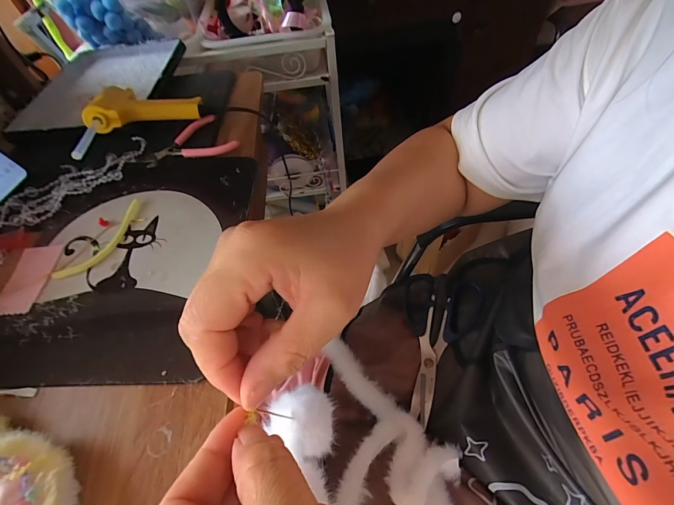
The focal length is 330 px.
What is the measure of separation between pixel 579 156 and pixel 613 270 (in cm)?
8.0

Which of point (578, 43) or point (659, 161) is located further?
point (578, 43)

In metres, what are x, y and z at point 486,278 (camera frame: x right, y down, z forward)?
(0.187, 0.033, 0.410)

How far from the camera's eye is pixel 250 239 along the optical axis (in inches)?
5.31

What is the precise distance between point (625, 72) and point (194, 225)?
344 mm

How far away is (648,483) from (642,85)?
0.220 meters

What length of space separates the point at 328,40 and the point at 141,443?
63.9cm

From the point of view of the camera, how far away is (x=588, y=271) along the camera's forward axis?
0.718 ft

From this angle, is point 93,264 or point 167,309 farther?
point 93,264

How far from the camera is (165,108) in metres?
0.400

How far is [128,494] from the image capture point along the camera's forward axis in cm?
20.4

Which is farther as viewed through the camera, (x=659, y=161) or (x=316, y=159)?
(x=316, y=159)

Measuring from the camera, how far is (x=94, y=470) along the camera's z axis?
21.3 centimetres

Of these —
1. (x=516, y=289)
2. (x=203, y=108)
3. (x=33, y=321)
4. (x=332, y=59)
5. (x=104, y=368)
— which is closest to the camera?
(x=104, y=368)

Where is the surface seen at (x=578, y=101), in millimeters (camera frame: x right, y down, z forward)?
(156, -98, 212)

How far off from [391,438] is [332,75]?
631 millimetres

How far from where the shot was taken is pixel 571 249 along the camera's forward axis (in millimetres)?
231

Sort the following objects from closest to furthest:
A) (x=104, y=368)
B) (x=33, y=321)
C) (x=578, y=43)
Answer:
(x=578, y=43) < (x=104, y=368) < (x=33, y=321)

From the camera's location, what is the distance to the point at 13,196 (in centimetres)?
36.2

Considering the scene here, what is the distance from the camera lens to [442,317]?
39.4 cm

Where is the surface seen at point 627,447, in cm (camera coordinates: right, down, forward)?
(16.9, 11.4, 19.0)

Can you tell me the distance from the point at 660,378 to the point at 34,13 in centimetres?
90.9

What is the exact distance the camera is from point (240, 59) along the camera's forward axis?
60.0 centimetres
